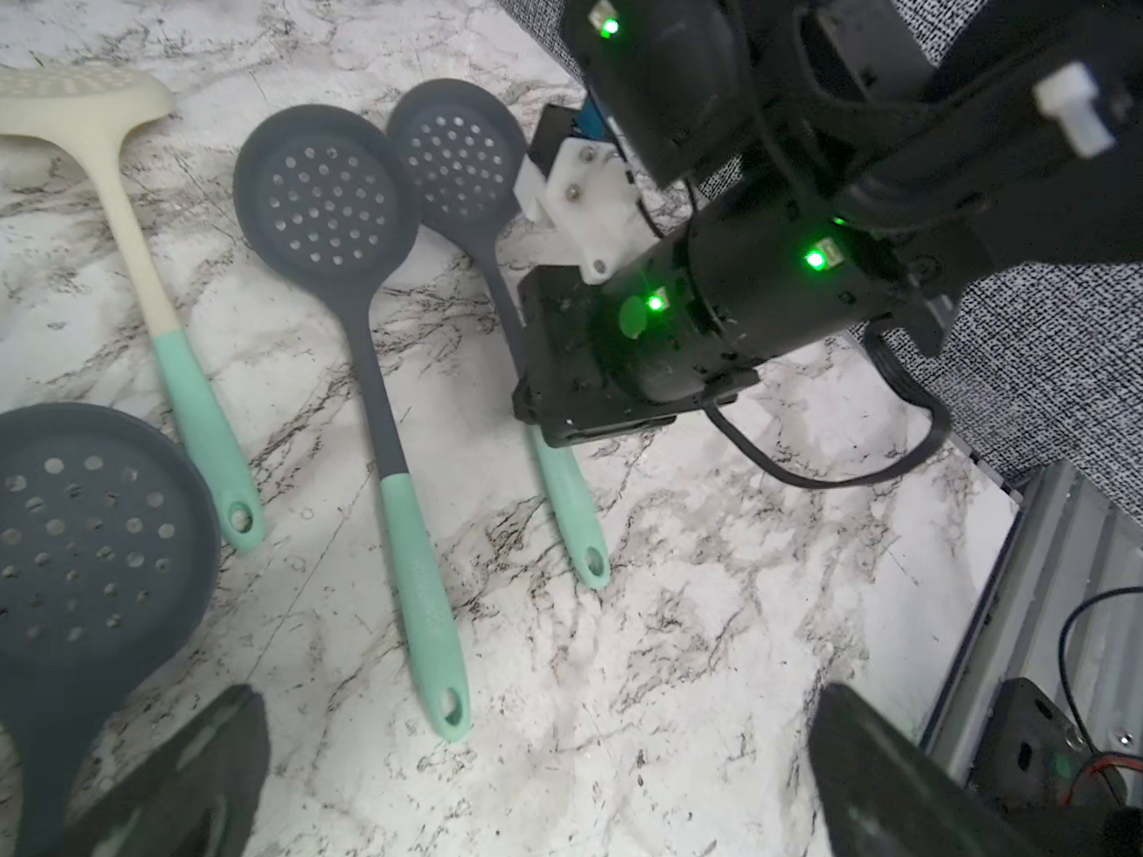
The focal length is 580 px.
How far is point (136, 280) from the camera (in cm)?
28.2
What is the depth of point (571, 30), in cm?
16.4
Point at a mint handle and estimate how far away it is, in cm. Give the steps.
Location: (210, 441)
Edge pixels: (163, 334), (256, 546)
Size in pixels = sqrt((256 - 163)^2 + (546 - 334)^2) = 232 px
Real size: about 10.5 cm
Depth = focal length * real size / size in pixels = 580 * 10.5 / 232 = 26.2 cm
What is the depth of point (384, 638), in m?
0.254
